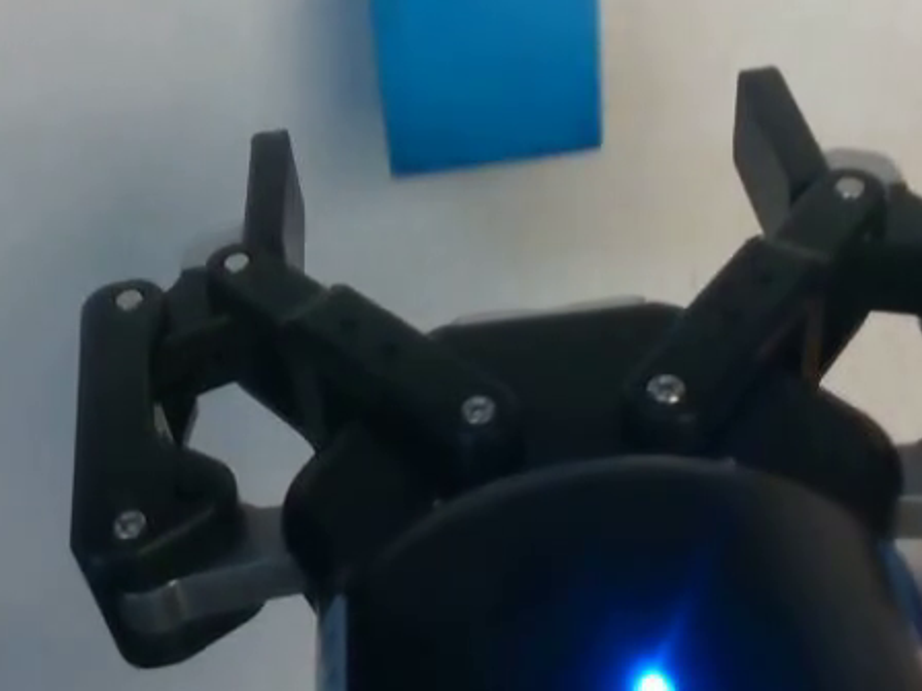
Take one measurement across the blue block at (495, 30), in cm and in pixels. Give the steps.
Actual span ≈ 5.0 cm
Edge pixels: (372, 48), (600, 16)
Apparent span = √((600 − 372)² + (48 − 16)²) = 230 px
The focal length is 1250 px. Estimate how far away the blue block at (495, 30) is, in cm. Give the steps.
Depth = focal length × actual span / apparent span = 1250 × 5.0 / 230 = 27.2 cm
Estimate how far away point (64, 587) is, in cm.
40.7
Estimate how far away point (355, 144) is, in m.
0.339
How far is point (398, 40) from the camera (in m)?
0.276
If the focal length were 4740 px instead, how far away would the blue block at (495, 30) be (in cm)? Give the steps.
Depth = focal length × actual span / apparent span = 4740 × 5.0 / 230 = 103.0 cm
